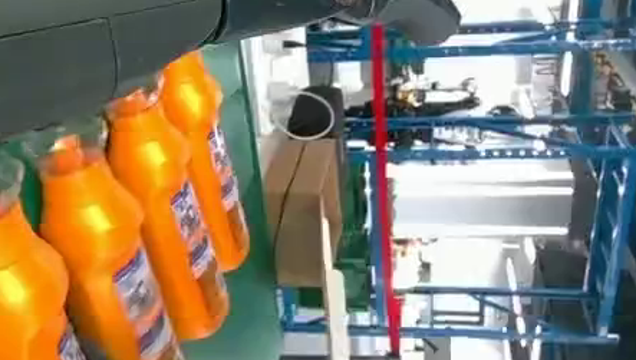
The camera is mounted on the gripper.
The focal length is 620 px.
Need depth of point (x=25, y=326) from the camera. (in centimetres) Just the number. 35.3
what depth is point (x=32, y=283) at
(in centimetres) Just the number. 35.9
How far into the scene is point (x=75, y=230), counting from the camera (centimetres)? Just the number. 44.8
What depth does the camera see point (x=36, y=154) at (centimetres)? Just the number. 43.6
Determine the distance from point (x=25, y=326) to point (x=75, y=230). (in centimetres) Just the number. 10.6
